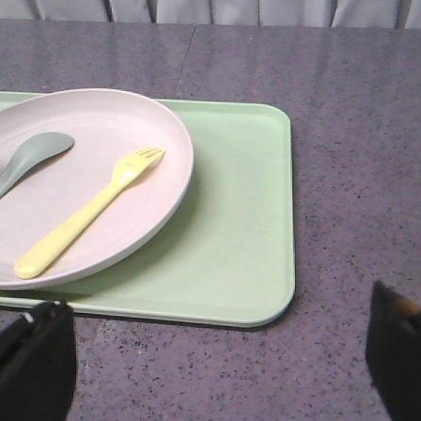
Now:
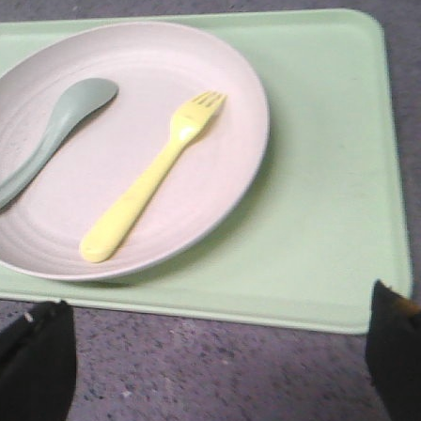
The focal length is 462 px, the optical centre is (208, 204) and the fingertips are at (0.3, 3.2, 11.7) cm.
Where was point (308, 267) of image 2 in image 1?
[216, 281]
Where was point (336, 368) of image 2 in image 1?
[232, 354]
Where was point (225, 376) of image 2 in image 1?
[137, 362]
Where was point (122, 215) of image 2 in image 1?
[56, 241]
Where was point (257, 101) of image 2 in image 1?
[188, 155]
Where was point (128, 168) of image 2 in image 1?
[70, 204]
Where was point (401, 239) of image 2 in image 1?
[291, 263]
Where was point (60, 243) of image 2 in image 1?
out of view
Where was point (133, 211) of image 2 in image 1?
[67, 239]
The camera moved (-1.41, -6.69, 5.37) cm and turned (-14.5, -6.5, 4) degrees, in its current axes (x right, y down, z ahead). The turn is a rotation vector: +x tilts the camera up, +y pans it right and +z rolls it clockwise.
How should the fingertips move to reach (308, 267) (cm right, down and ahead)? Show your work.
Match in image 1: (216, 281)
Lens distortion: small
Corrected for the turn = (216, 281) rotated by (14.5, 6.5, -4) degrees = (270, 161)
Shift in y = 161 - 267 = -106 px
Pixels from centre = 161 - 204 = -43 px
Depth = (focal length * move down - pixels from centre * move ahead) / shift = (462 * (-6.69) - (-43) * 5.37) / (-106) = (-3090.78 - (-230.91)) / (-106) = -2859.87 / (-106) = 27.0 cm
Right of the camera = (x - centre x) * depth / focal length = (308 - 208) * 27.0 / 462 = 5.8 cm
Down from the camera = (y - centre y) * depth / focal length = (267 - 204) * 27.0 / 462 = 3.7 cm
Offset = (right, down, depth) - fingertips = (5.8, 3.7, 27.0) - (0.3, 3.2, 11.7) = (5.5, 0.5, 15.3) cm
Between the fingers? no
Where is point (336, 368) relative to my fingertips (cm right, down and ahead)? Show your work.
Match in image 1: (232, 354)
Lens distortion: small
Corrected for the turn = (232, 354) rotated by (14.5, 6.5, -4) degrees = (289, 230)
Shift in y = 230 - 368 = -138 px
Pixels from centre = 230 - 204 = 26 px
Depth = (focal length * move down - pixels from centre * move ahead) / shift = (462 * (-6.69) - 26 * 5.37) / (-138) = (-3090.78 - 139.62) / (-138) = -3230.4 / (-138) = 23.4 cm
Right of the camera = (x - centre x) * depth / focal length = (336 - 208) * 23.4 / 462 = 6.5 cm
Down from the camera = (y - centre y) * depth / focal length = (368 - 204) * 23.4 / 462 = 8.3 cm
Offset = (right, down, depth) - fingertips = (6.5, 8.3, 23.4) - (0.3, 3.2, 11.7) = (6.2, 5.1, 11.7) cm
Between the fingers? no
